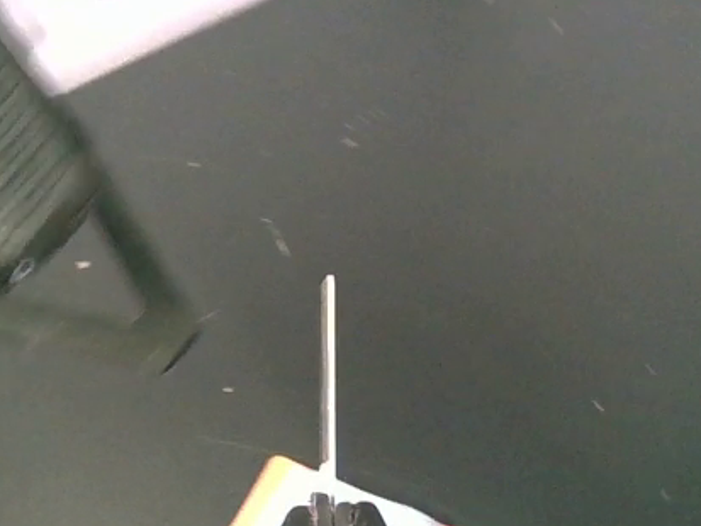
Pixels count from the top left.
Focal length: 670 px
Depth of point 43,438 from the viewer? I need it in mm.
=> 332mm
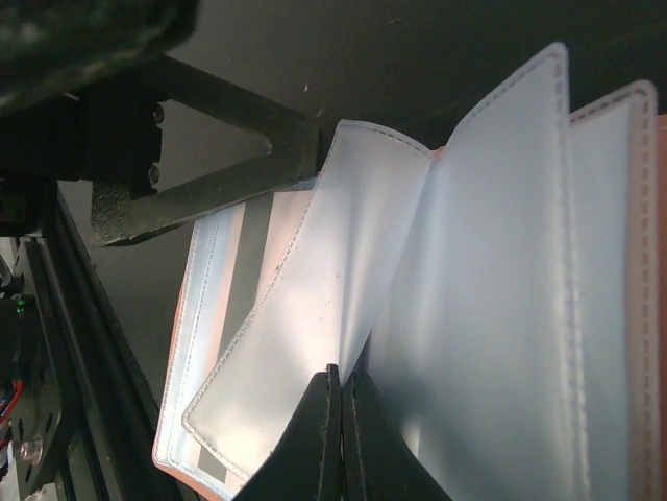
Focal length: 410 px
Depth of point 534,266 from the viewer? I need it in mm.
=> 81mm
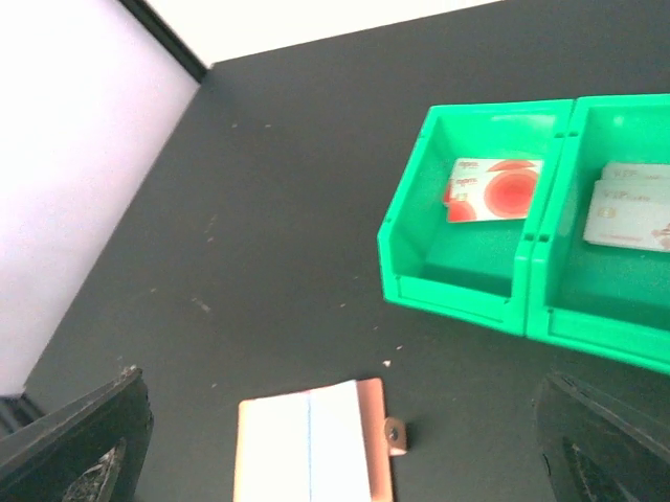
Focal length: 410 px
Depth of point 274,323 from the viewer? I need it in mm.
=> 462mm
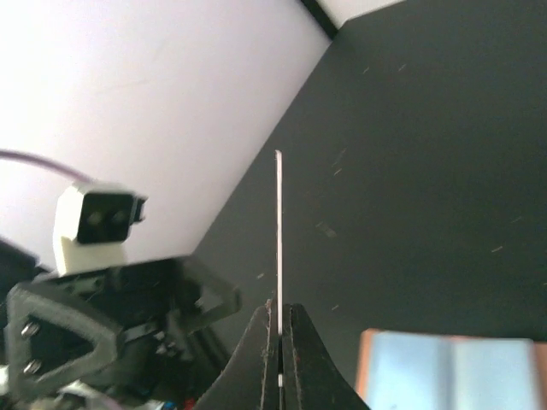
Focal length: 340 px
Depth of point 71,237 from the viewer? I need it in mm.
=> 233mm
